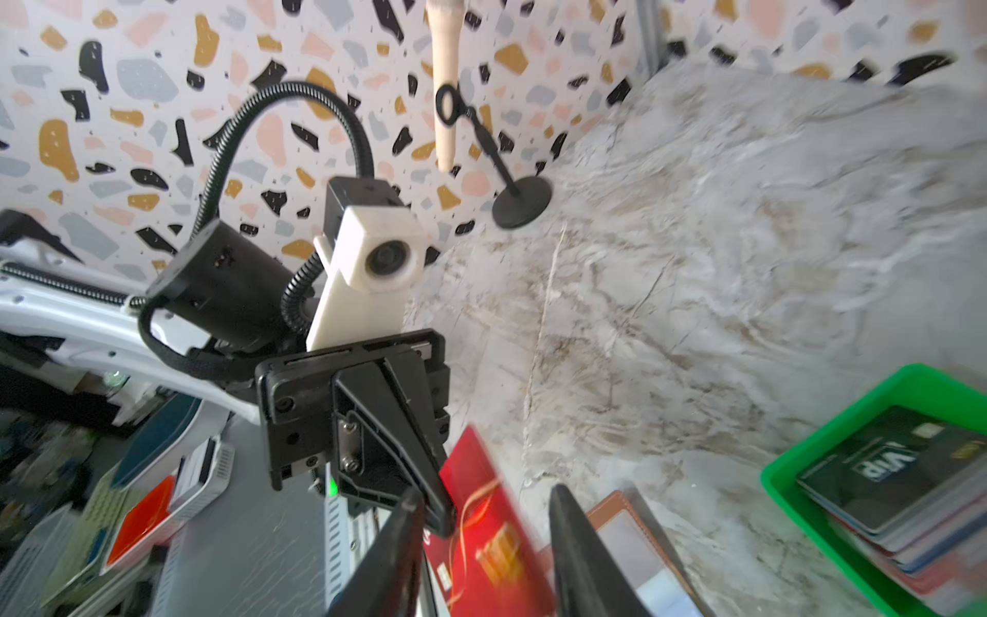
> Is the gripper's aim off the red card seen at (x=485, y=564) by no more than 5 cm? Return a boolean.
True
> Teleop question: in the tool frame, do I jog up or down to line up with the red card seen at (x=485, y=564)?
Down
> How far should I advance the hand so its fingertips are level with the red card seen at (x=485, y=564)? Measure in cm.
0.5 cm
